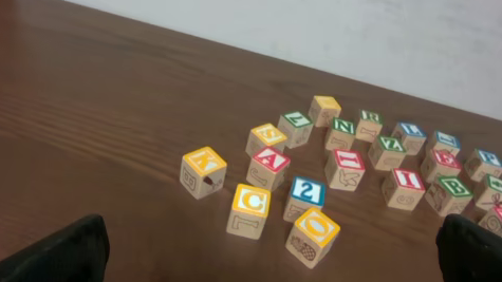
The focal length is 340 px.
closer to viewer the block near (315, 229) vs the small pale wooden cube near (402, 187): the block
